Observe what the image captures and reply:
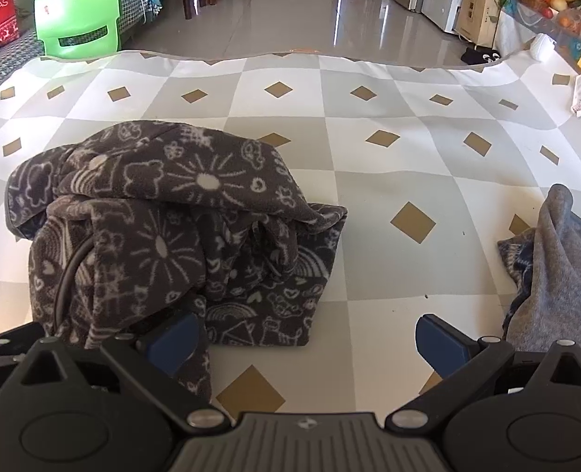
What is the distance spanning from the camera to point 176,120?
0.588m

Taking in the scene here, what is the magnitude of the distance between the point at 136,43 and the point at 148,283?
1.859 m

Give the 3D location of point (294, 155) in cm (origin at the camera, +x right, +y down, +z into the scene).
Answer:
(0.5, -11.5, 48.8)

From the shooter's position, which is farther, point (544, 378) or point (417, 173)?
point (417, 173)

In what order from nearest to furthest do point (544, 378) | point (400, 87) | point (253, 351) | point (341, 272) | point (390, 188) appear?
point (544, 378)
point (253, 351)
point (341, 272)
point (390, 188)
point (400, 87)

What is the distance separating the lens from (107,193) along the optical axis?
21.1cm

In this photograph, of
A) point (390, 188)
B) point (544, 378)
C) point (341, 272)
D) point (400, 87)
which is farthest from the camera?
point (400, 87)

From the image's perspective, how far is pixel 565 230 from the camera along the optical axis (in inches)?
12.51

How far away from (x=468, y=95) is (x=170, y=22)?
1898mm

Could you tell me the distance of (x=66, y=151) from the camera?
0.258m

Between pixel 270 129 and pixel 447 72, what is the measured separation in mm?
535

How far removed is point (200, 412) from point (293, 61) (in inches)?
31.39

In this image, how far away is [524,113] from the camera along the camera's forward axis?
23.86 inches

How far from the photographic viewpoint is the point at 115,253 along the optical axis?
18.5 cm

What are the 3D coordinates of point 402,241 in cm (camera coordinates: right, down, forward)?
(12.2, 0.6, 36.5)

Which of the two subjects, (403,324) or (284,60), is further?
(284,60)

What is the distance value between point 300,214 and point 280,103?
426 millimetres

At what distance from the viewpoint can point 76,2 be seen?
0.649 metres

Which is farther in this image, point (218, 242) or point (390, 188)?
point (390, 188)

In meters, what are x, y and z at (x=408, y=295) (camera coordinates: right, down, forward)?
(0.116, 0.058, 0.326)

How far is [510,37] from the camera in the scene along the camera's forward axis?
1352 millimetres

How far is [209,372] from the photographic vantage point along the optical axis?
0.252m

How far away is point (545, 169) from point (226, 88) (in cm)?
63.5
